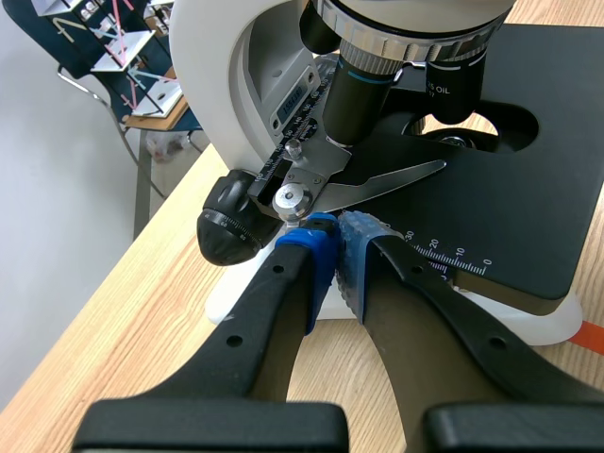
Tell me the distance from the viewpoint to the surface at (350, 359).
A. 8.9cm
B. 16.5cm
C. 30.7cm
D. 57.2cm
C
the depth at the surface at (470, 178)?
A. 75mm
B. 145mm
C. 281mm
B
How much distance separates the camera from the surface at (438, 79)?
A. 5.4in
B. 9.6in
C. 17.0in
A
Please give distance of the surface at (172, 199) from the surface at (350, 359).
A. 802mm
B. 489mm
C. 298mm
C
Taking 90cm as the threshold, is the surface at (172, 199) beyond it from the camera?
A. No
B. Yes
A
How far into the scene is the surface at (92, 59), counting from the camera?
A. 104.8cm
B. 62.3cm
A
